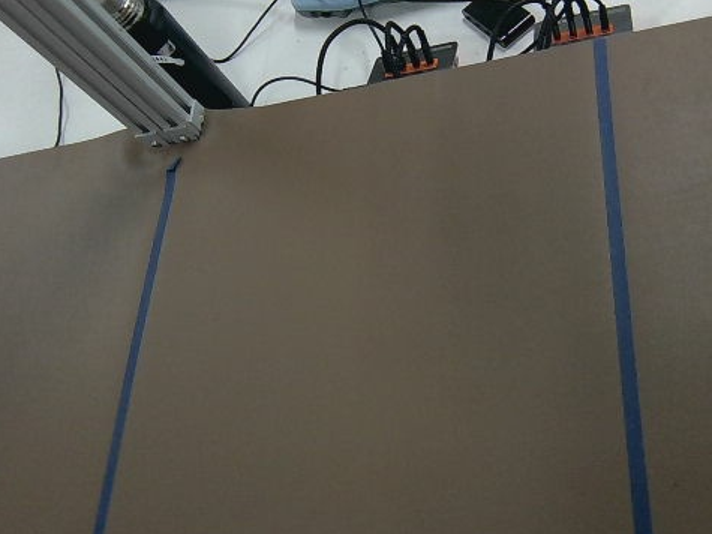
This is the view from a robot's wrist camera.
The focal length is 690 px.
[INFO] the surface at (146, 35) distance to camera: 0.65 metres.
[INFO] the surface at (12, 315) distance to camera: 0.68 metres.
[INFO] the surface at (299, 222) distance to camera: 0.59 metres.
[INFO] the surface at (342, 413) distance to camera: 0.51 metres.
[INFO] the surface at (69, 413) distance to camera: 0.61 metres.
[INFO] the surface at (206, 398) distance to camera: 0.56 metres.
